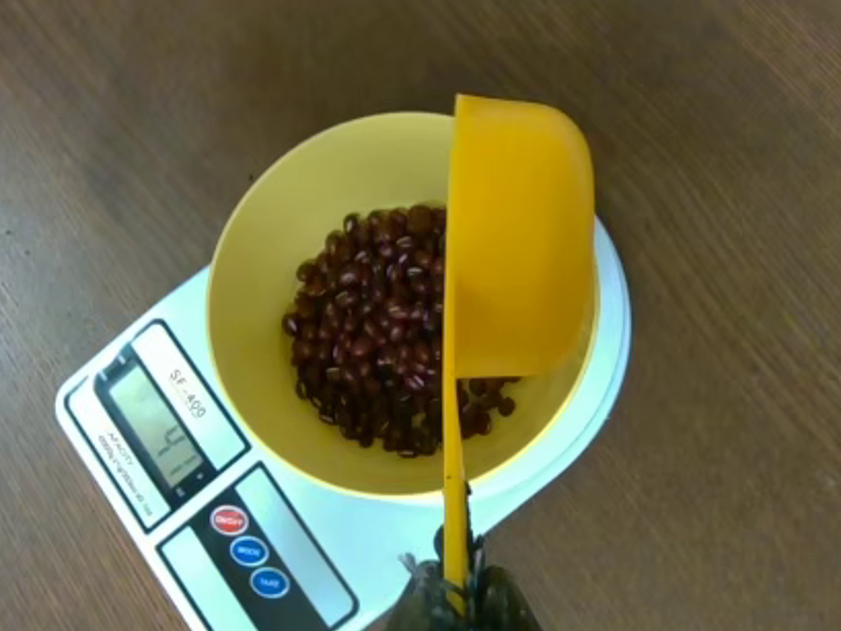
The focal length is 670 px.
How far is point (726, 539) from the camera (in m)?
0.262
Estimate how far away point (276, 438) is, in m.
0.202
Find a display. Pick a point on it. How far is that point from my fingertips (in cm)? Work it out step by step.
Where the fingertips would meet: pixel (471, 600), depth ~ 9.5 cm
Display: pixel (161, 436), depth ~ 26.5 cm
Forward = object depth - fingertip depth = 26.5 - 9.5 = 17.0 cm
Right of the fingertips ~ -12.4 cm
Down from the fingertips ~ -0.2 cm
Distance = sqrt(forward**2 + right**2 + down**2) = sqrt(17.0**2 + (-12.4)**2 + (-0.2)**2) = 21.0 cm
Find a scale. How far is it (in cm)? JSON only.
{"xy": [270, 551], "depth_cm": 25.3}
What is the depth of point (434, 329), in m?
0.231
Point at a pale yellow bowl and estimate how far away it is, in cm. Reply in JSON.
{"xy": [367, 167], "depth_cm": 22.8}
